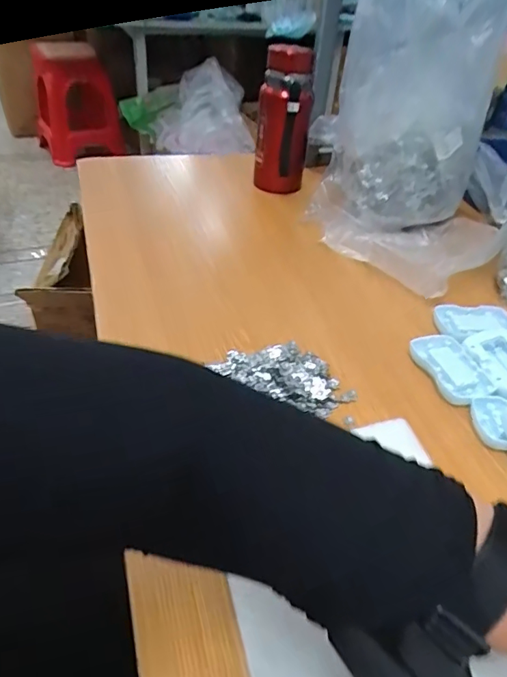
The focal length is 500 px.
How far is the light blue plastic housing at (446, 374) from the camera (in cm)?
52.4
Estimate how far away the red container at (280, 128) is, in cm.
85.5
